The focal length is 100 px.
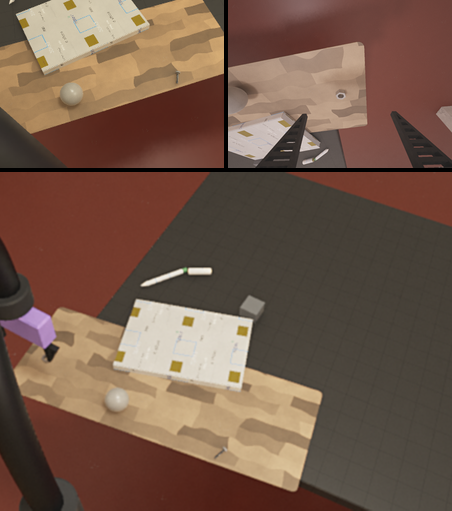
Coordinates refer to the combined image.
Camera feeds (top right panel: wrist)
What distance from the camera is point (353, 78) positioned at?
169 millimetres

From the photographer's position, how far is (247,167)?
0.459 m

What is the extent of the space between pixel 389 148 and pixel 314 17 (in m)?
2.797

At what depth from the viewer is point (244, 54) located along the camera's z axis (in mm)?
904

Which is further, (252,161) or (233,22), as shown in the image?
(233,22)

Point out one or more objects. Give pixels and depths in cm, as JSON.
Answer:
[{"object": "pen", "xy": [321, 154], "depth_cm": 36.7}, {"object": "book", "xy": [264, 136], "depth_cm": 25.3}, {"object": "battery", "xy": [308, 160], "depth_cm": 40.0}, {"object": "nut", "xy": [340, 96], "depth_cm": 19.0}, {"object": "ball", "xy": [236, 99], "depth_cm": 15.4}]

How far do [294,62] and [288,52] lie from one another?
0.877m

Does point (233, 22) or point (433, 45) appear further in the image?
point (433, 45)

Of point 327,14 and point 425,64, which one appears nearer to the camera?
point 327,14

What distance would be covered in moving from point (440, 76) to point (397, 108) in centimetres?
59.6

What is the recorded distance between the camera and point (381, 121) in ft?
5.351

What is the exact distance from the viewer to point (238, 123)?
0.240 metres

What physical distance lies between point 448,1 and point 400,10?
1.037ft

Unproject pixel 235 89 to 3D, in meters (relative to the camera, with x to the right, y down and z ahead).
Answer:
(-0.158, 0.009, 0.158)

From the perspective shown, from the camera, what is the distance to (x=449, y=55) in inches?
38.02

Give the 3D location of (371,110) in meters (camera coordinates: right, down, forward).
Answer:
(0.437, 0.373, 1.459)

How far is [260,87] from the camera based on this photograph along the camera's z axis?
0.579 ft

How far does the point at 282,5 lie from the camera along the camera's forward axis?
70.0cm
